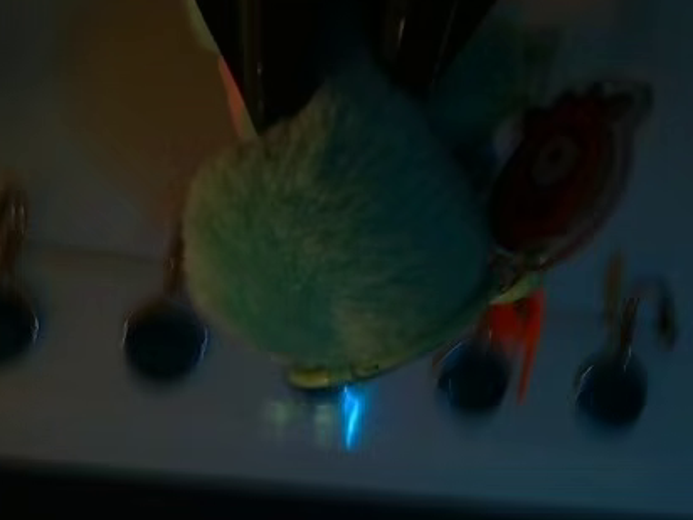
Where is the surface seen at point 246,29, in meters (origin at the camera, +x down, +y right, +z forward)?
(-0.027, -0.012, 0.075)

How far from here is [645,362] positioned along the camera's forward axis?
23.5cm

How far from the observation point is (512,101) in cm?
10.3

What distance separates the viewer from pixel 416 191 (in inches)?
3.41

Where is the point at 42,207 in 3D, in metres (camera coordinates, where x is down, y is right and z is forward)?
(-0.015, -0.087, 0.183)

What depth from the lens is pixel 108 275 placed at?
0.622ft

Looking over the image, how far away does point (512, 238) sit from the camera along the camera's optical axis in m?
0.10

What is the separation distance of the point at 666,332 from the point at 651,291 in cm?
1.5

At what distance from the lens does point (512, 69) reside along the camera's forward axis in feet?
0.34

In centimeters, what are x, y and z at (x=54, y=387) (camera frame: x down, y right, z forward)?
(3.8, -8.6, 19.1)

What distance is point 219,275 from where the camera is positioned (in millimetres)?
92

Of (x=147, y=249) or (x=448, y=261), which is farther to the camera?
(x=147, y=249)

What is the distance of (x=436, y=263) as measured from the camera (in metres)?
0.09

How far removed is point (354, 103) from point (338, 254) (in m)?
0.02

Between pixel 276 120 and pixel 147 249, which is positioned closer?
pixel 276 120

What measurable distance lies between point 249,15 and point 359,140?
2.0 centimetres

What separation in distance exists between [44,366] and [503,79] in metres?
0.15

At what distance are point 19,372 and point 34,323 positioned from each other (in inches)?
0.61

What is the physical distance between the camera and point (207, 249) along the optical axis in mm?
91
